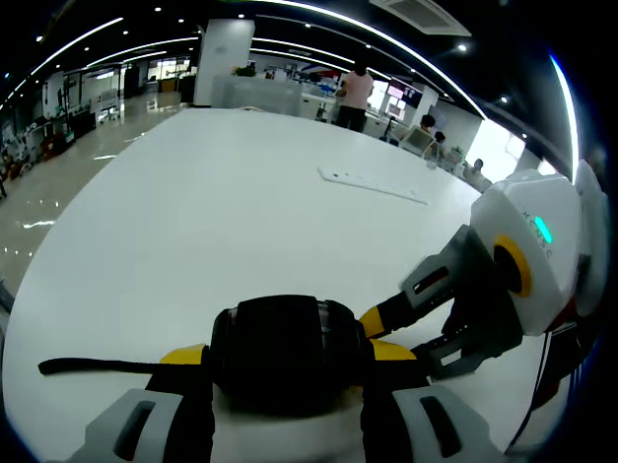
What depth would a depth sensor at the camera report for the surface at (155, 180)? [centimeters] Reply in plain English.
The depth of the surface at (155, 180) is 25.8 cm.
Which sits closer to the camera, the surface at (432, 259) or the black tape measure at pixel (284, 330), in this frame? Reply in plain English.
Measured from the camera, the closer of the surface at (432, 259) and the black tape measure at pixel (284, 330) is the black tape measure at pixel (284, 330).
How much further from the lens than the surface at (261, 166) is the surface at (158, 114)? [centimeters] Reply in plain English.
Behind the surface at (261, 166), at a greater camera distance, sits the surface at (158, 114), by 256.7 cm.
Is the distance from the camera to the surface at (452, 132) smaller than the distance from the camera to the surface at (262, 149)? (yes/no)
no
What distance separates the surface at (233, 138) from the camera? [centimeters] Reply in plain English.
The distance between the lens and the surface at (233, 138) is 45.1 cm.
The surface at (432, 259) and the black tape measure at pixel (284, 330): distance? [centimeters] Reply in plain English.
A string stretched from the surface at (432, 259) to the black tape measure at pixel (284, 330) would measure 10.9 cm.
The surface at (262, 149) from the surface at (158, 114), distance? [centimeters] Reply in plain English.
A straight line from the surface at (262, 149) to the surface at (158, 114) would be 443.0 cm long.
